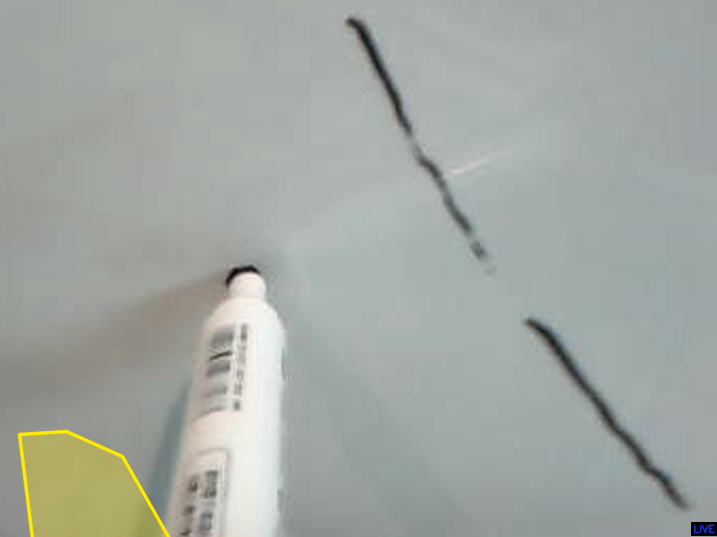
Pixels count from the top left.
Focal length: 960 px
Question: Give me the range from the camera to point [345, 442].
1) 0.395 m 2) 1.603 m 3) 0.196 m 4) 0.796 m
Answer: 3

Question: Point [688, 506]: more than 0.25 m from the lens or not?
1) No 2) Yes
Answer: 1

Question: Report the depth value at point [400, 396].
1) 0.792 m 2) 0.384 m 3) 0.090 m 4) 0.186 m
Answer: 4

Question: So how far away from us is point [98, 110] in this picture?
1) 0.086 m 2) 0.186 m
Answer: 2

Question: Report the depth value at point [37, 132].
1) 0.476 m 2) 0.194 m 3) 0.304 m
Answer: 2

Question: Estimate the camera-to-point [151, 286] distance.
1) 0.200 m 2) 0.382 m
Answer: 1

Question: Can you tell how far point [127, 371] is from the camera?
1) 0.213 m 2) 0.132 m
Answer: 1

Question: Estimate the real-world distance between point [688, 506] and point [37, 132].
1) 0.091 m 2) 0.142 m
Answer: 2

